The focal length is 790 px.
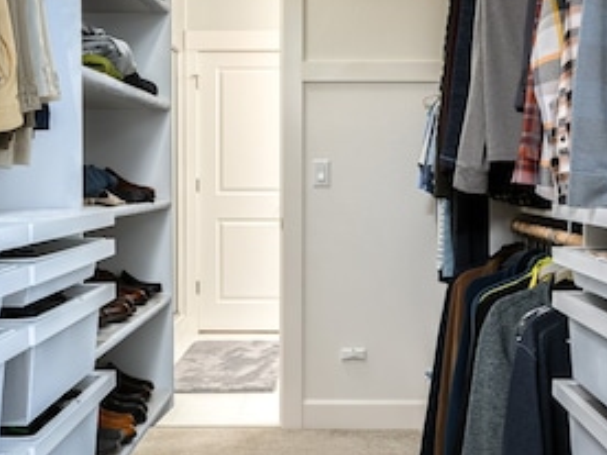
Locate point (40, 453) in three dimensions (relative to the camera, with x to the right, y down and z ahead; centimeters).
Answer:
(-41, 35, 124)

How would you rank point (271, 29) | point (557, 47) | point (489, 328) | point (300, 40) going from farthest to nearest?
point (271, 29) > point (300, 40) > point (489, 328) > point (557, 47)

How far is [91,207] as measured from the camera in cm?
187

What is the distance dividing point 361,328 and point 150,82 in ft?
4.49

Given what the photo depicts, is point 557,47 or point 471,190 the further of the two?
point 471,190

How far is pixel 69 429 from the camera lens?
1.38 metres

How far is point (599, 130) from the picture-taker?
131cm

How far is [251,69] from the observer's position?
16.5 ft

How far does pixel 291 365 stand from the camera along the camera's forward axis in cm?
326

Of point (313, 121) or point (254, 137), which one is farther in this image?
point (254, 137)

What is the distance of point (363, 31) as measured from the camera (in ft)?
10.4

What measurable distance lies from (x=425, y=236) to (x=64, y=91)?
189cm

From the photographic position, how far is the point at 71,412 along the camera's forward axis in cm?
140

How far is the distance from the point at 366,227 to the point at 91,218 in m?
1.79

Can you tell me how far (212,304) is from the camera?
510cm

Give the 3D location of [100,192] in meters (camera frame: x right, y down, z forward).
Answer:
(-0.56, -0.10, 2.19)

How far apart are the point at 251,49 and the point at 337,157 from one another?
204cm

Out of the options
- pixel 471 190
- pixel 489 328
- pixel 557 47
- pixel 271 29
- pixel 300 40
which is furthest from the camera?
pixel 271 29

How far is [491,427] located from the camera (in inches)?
74.4

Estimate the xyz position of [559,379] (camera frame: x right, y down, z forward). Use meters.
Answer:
(0.51, 0.30, 1.58)

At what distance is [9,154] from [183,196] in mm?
3572

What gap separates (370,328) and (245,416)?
682 mm

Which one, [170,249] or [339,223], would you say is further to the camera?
[339,223]
